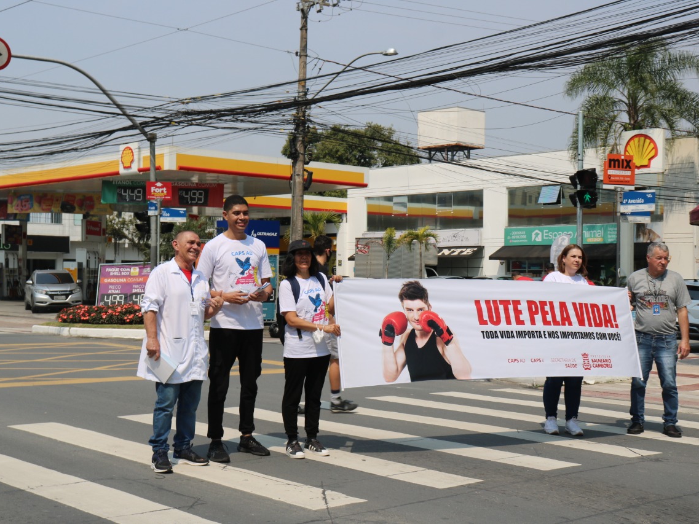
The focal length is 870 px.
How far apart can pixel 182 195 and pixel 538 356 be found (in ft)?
82.8

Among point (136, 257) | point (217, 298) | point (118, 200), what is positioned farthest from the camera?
point (136, 257)

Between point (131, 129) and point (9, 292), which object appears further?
point (9, 292)

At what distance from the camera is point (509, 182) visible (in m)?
44.3

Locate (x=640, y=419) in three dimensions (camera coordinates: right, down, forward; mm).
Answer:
(2973, 1615, 8821)

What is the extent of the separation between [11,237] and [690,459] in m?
40.3

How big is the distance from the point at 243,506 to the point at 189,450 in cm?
141

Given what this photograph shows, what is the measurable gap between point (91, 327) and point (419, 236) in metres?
24.9

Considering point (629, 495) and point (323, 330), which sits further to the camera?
point (323, 330)

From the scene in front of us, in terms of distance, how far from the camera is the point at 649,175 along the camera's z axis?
126ft

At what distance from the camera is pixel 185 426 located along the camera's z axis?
6975 mm

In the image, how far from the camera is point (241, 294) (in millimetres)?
7091

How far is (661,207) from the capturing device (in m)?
37.8

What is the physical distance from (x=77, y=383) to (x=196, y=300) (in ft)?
21.1

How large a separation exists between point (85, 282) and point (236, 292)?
113ft

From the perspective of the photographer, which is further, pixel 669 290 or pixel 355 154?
pixel 355 154

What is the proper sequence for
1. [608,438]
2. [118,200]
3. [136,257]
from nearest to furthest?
1. [608,438]
2. [118,200]
3. [136,257]

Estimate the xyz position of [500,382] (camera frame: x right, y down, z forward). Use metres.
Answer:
(2.48, 1.97, 14.16)

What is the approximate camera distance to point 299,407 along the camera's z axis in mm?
10186

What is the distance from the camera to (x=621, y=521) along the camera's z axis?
5.53 m

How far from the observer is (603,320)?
8.93 metres

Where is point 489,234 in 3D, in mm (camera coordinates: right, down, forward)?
(7366, -1455, 45426)

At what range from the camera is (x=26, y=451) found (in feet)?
24.8
